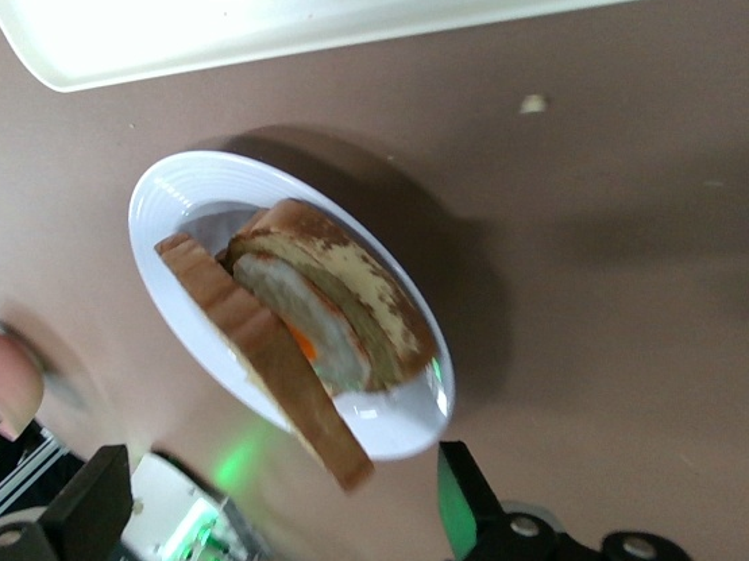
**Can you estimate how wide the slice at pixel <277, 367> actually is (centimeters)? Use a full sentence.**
A grasp on the slice at pixel <277, 367> requires a jaw opening of about 2.3 cm.

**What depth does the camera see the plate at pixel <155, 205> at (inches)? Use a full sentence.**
The z-distance from the camera to the plate at pixel <155, 205> is 11.8 in.

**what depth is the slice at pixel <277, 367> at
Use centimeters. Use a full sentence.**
The depth of the slice at pixel <277, 367> is 21.4 cm.

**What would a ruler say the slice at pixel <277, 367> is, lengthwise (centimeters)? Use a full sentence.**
Lengthwise, the slice at pixel <277, 367> comes in at around 15.0 cm.

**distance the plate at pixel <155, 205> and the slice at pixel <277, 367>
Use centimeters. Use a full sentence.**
The slice at pixel <277, 367> lies at a distance from the plate at pixel <155, 205> of about 13.8 cm.

